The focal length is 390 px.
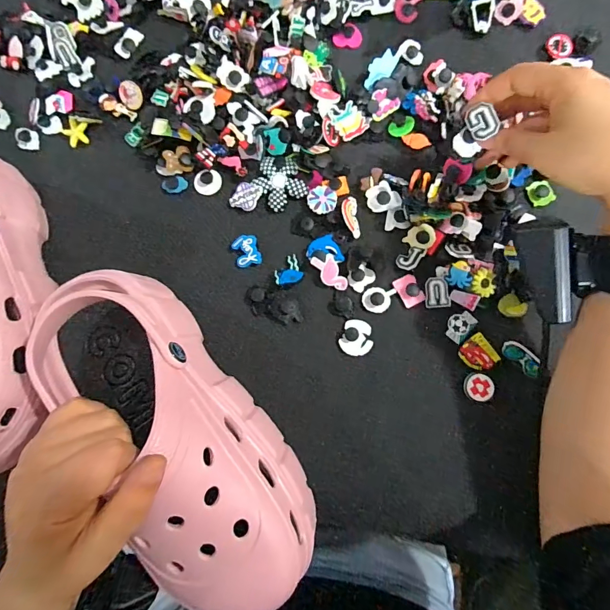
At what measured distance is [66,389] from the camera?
0.278 metres

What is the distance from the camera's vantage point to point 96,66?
0.385 m

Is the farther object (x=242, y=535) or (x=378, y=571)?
(x=378, y=571)

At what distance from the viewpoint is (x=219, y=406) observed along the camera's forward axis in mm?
267

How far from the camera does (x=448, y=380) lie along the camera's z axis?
1.077ft

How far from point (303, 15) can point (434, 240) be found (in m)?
0.249

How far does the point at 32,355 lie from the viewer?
0.256m

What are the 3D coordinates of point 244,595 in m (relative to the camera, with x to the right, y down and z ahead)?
(-0.036, 0.177, 0.246)

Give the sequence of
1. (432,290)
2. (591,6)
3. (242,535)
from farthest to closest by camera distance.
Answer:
1. (591,6)
2. (432,290)
3. (242,535)

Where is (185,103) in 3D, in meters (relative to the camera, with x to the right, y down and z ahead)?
(-0.109, -0.187, 0.356)

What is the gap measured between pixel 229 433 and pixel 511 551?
22.4cm

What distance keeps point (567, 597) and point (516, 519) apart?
0.049 meters

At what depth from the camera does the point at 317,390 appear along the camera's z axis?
13.08 inches

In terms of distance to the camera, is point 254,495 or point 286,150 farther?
point 286,150

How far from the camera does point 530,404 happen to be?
0.300 m

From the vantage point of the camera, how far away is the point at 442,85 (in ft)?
1.144

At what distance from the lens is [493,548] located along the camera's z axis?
29.3 centimetres

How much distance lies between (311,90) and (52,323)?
0.945 feet

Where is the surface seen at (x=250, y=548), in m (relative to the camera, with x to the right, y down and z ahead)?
(-0.032, 0.146, 0.241)

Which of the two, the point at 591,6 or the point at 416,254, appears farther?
the point at 591,6

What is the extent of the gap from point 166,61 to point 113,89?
0.059m

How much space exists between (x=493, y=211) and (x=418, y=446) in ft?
0.708

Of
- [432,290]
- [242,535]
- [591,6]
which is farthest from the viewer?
[591,6]
